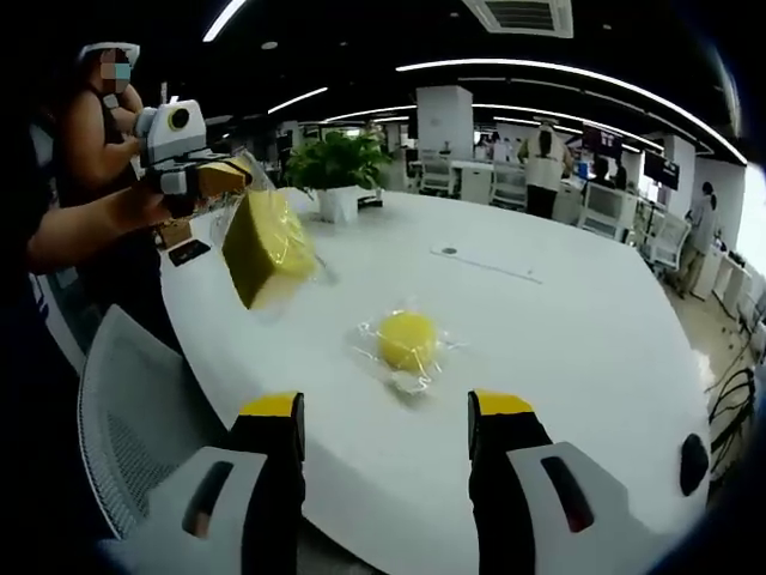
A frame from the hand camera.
**Does a tool sliding straight from the round yellow silicone block at (405, 334) to the square yellow block at (267, 244) move toward the image's right edge?**
No

**Pushing the round yellow silicone block at (405, 334) away from the square yellow block at (267, 244): right or left, camera view?**
Right

